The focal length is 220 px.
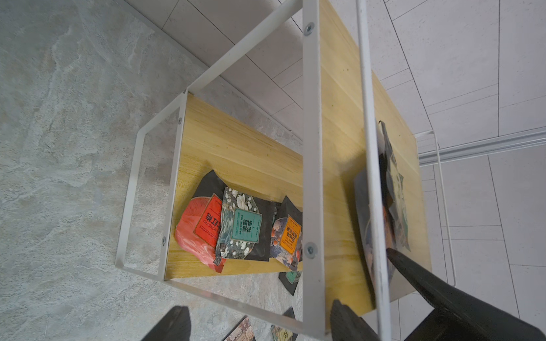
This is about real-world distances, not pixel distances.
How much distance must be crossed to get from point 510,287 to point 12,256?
0.98 m

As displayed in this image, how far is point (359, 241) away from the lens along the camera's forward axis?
13.7cm

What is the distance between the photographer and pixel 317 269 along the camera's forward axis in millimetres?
106

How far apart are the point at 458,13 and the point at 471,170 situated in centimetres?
48.3

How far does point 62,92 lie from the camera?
29.5 cm

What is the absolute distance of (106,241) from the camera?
29.7 cm

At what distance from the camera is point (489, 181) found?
26.26 inches

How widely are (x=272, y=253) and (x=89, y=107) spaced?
13.12 inches

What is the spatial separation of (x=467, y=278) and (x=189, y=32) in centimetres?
90.6

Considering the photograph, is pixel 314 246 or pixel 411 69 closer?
pixel 314 246

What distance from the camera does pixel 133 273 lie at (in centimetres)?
30.4

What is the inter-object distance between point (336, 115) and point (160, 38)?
42.5cm

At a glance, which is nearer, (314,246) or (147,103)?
(314,246)

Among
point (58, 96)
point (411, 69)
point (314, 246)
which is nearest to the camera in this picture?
point (314, 246)

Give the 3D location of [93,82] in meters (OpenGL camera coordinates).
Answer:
(-0.269, 0.123, -0.325)

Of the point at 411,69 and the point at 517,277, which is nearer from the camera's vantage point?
the point at 411,69

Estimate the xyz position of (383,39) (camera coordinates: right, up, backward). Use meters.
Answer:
(0.212, 0.235, -0.457)

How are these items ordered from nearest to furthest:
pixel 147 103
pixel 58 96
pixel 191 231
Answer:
pixel 191 231 → pixel 58 96 → pixel 147 103

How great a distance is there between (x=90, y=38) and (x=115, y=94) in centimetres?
8.1

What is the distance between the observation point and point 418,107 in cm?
59.6

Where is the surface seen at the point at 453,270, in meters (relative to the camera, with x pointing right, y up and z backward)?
(0.515, -0.269, -0.638)

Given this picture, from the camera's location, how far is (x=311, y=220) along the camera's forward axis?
0.12m

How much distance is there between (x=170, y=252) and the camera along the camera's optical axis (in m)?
0.21
